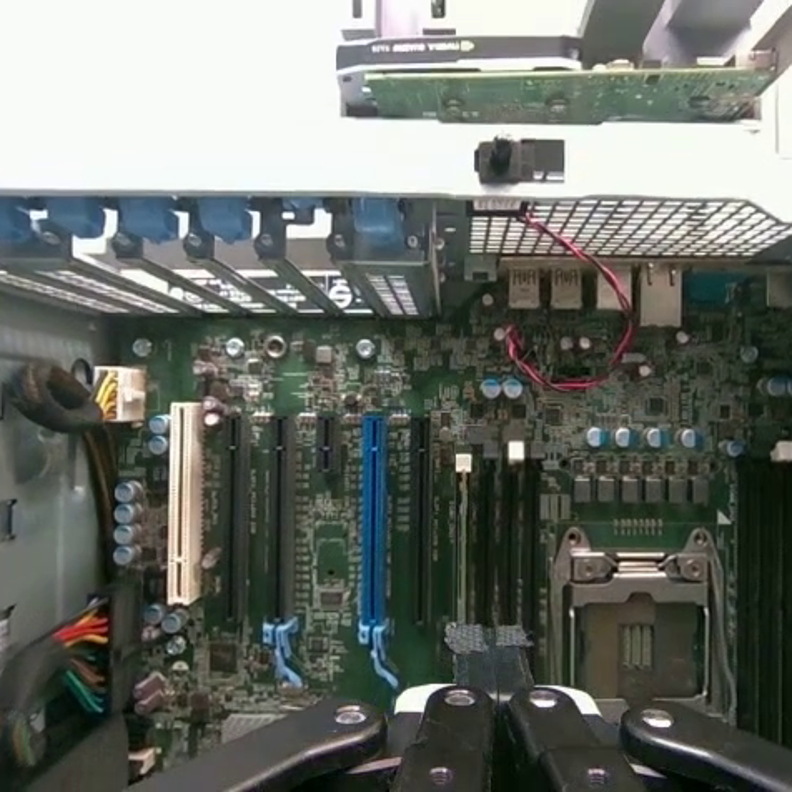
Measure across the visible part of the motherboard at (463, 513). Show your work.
Actual size ≈ 27.4 cm
Endpoints: (117, 541), (737, 491)
Size in pixels = √((737 - 117)² + (541 - 491)²) = 622 px
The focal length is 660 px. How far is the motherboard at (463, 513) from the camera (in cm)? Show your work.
Distance from the camera = focal length · actual size / size in pixels = 660 · 27.4 / 622 = 29.1 cm
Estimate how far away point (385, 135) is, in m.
0.143
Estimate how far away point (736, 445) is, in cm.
28.6
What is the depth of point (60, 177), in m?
0.145
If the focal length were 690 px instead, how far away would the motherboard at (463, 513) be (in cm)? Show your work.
Distance from the camera = focal length · actual size / size in pixels = 690 · 27.4 / 622 = 30.4 cm
